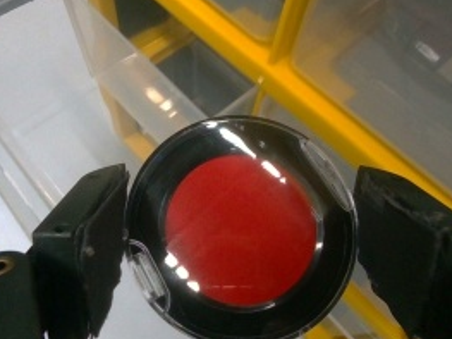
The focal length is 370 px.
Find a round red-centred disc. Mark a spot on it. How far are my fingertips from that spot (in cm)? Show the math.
Where the fingertips would meet: at (231, 193), depth ≈ 11.2 cm
Round red-centred disc: at (239, 219), depth ≈ 8.4 cm
Forward = object depth - fingertip depth = 8.4 - 11.2 = -2.8 cm
Right of the fingertips ≈ 0.0 cm
Down from the fingertips ≈ 0.4 cm
Total distance = sqrt(forward^2 + right^2 + down^2) = sqrt((-2.8)^2 + 0.0^2 + 0.4^2) = 2.8 cm
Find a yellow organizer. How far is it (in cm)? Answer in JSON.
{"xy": [399, 73], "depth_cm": 10.8}
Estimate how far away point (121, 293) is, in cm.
30.5
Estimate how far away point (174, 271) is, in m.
0.081
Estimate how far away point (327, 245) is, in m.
0.081
